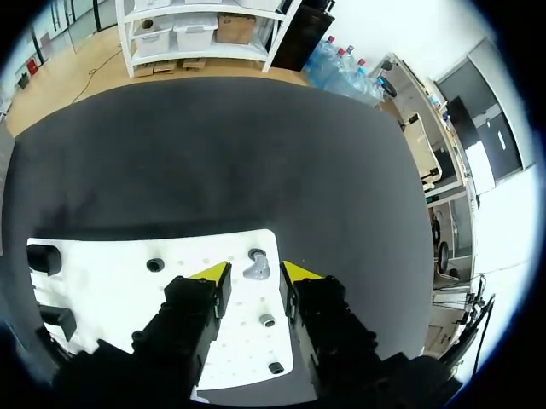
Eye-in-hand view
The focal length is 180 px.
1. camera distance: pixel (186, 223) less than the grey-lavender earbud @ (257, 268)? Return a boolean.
false
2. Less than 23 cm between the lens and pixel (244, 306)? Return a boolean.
true
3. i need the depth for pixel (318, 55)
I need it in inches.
Somewhere near 45 in.
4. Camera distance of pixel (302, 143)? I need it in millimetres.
I'd say 194 mm.
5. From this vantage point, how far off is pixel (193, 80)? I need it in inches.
Pixel (193, 80) sits about 7 in away.
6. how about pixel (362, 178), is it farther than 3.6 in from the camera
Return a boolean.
true
